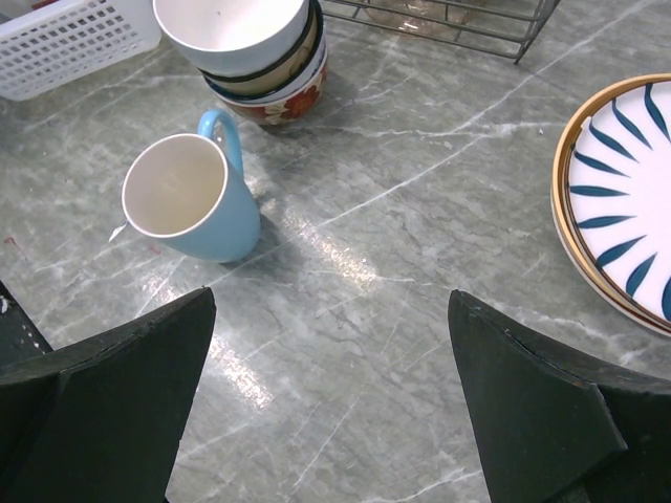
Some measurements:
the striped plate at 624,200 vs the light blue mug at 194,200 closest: striped plate
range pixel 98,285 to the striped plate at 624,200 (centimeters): 45.8
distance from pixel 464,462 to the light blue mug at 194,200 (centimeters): 30.2
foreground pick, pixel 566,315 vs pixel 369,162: pixel 566,315
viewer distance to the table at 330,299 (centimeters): 35.7
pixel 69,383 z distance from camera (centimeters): 7.3
